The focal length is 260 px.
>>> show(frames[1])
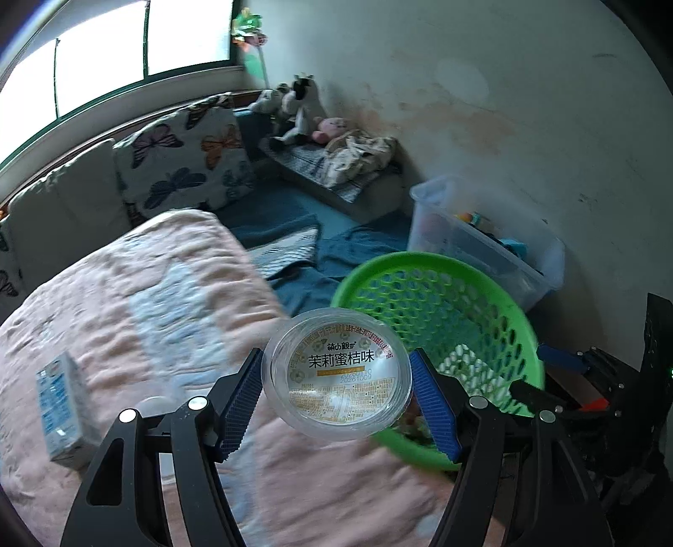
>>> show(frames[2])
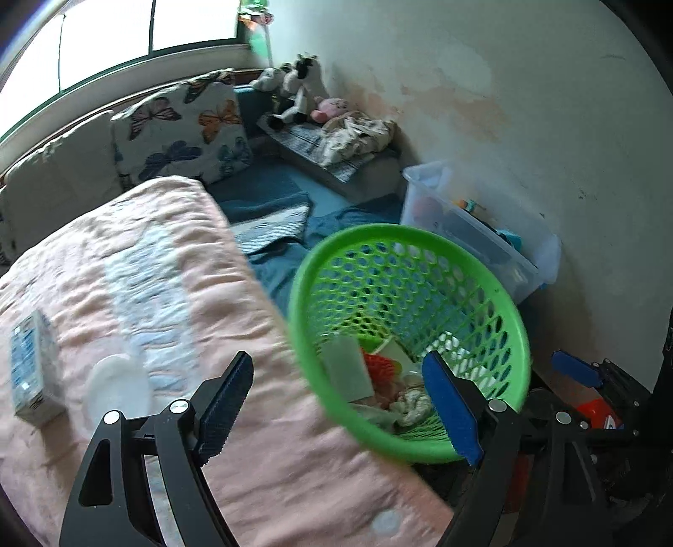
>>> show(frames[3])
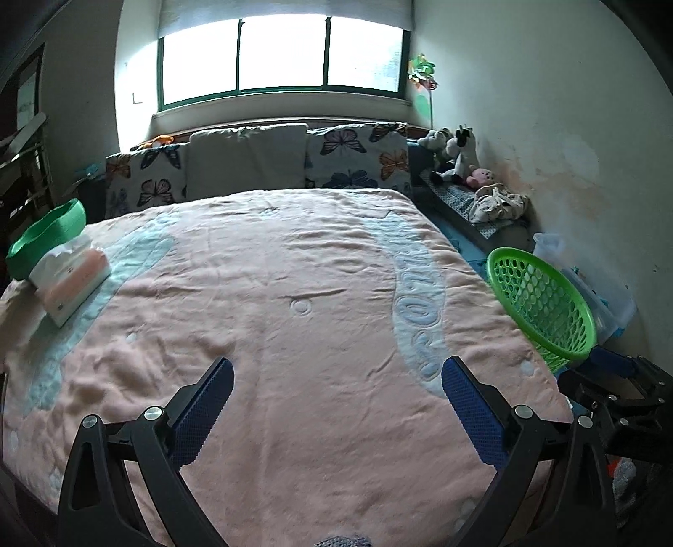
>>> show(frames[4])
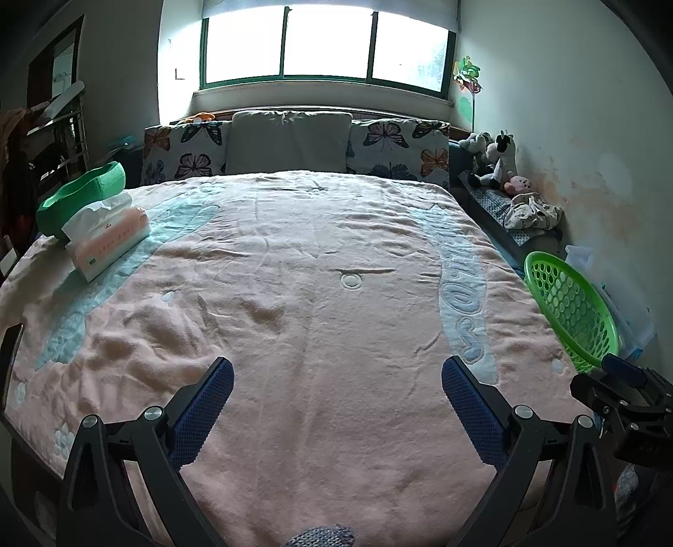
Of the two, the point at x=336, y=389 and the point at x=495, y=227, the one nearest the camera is the point at x=336, y=389.
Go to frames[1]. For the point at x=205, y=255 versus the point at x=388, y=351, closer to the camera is the point at x=388, y=351.
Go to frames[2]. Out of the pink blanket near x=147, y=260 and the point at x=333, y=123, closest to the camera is the pink blanket near x=147, y=260.
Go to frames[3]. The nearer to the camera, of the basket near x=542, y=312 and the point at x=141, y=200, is the basket near x=542, y=312.
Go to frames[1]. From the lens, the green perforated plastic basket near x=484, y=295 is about 32.9 cm away.
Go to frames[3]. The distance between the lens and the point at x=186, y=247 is 40.2 cm.
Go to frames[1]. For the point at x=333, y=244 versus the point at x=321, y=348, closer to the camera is the point at x=321, y=348.
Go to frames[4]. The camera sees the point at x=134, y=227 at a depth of 33.5 cm.
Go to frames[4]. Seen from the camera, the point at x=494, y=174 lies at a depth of 106.6 cm.
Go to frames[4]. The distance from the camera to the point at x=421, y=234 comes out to 41.3 cm.
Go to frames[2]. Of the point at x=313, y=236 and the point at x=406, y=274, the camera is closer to the point at x=406, y=274.
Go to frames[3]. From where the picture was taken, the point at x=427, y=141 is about 127.2 cm away.
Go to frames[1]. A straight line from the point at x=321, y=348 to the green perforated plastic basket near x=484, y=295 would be 30.0 cm long.
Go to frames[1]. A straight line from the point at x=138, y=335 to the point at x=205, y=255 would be 14.2 cm long.
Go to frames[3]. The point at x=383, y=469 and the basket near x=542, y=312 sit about 51.8 cm from each other.
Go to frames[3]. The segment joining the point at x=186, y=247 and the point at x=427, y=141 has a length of 141.2 cm.
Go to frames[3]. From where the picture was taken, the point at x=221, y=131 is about 100.2 cm away.
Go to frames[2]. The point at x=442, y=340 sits 37.8 cm from the camera.
